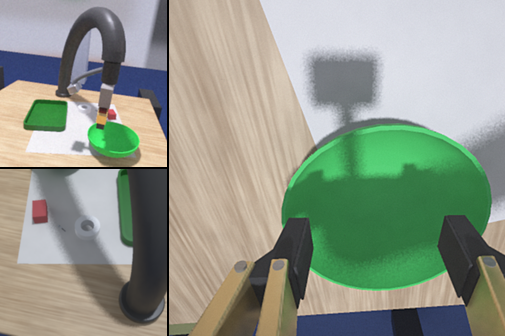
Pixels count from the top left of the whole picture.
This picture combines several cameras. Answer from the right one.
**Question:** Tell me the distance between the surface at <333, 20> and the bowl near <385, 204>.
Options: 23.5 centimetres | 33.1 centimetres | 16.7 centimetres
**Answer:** 16.7 centimetres

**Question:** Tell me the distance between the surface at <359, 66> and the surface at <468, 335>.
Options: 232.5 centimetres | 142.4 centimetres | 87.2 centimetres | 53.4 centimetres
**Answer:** 232.5 centimetres

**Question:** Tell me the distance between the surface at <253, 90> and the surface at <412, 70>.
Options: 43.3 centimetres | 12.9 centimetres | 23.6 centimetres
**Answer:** 12.9 centimetres

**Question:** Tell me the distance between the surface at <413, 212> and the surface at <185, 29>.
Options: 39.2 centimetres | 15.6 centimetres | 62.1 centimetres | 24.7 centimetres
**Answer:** 24.7 centimetres

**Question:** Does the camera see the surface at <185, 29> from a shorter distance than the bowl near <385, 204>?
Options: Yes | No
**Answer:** Yes

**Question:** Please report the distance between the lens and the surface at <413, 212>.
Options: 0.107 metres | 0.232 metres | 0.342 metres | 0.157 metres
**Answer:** 0.232 metres

